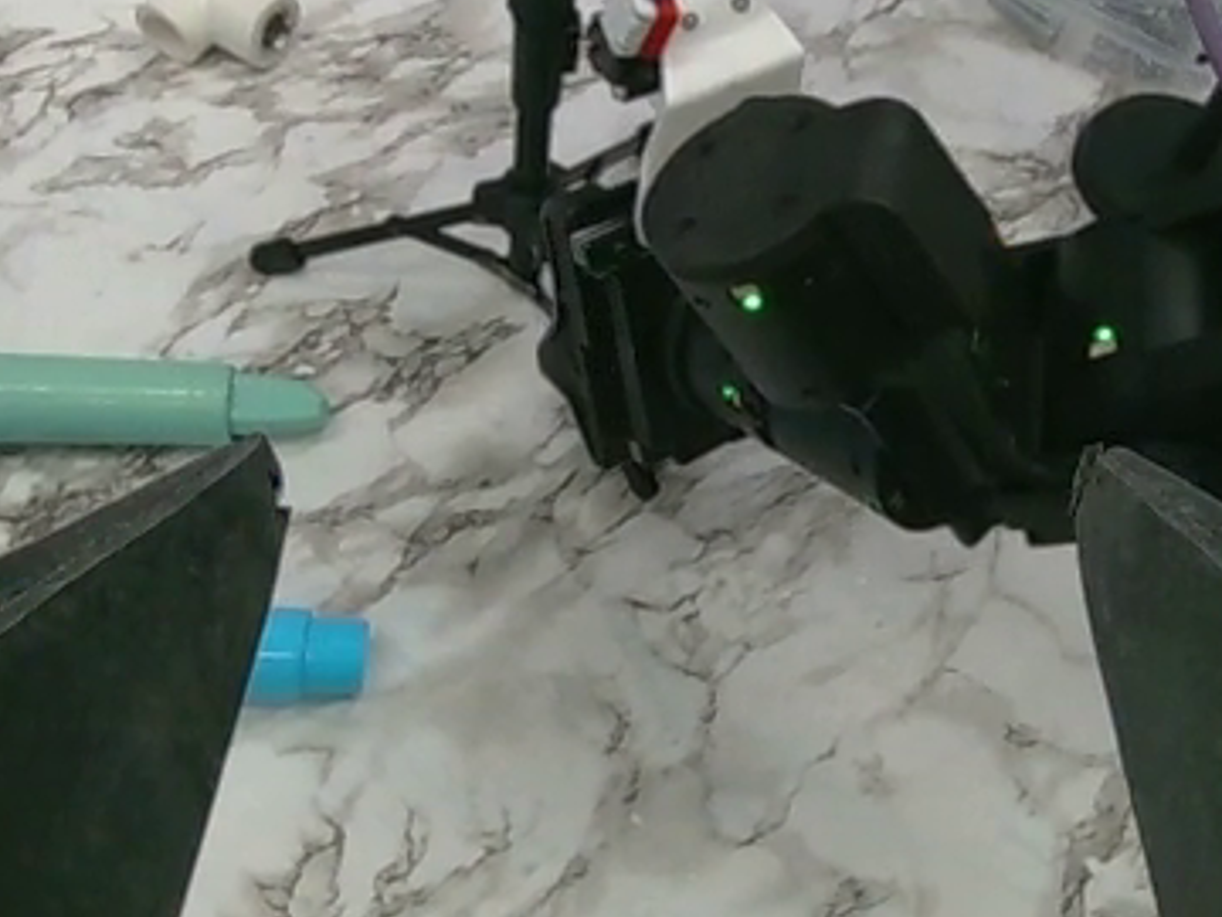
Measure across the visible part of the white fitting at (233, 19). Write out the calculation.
Actual size ≈ 7.1 cm
Endpoints: (137, 15), (296, 23)
Size in pixels = √((296 - 137)² + (23 - 15)²) = 159 px
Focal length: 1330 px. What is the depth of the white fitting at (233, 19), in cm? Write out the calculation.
Distance from the camera = focal length · actual size / size in pixels = 1330 · 7.1 / 159 = 59.4 cm
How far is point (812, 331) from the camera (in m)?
0.320
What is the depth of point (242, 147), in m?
0.607
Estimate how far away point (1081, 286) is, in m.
0.343
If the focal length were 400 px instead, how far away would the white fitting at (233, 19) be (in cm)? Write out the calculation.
Distance from the camera = focal length · actual size / size in pixels = 400 · 7.1 / 159 = 17.9 cm
